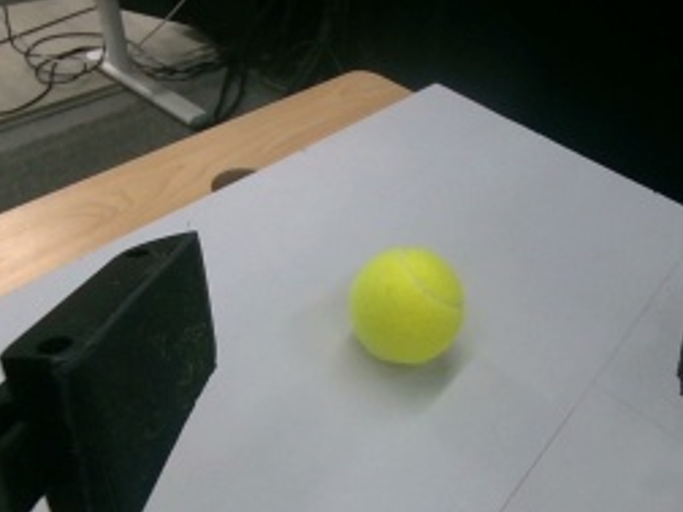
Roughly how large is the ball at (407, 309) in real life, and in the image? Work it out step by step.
Real size: about 6.4 cm
Endpoints: (407, 247), (407, 364)
Apparent size = 364 - 247 = 117 px
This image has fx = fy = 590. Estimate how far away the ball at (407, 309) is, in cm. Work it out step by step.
Distance = focal length * real size / apparent size = 590 * 6.4 / 117 = 32.3 cm
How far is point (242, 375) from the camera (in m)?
0.332
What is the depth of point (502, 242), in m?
0.455
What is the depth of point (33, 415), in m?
0.067
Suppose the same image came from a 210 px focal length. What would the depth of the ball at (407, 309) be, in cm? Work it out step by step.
Distance = focal length * real size / apparent size = 210 * 6.4 / 117 = 11.5 cm
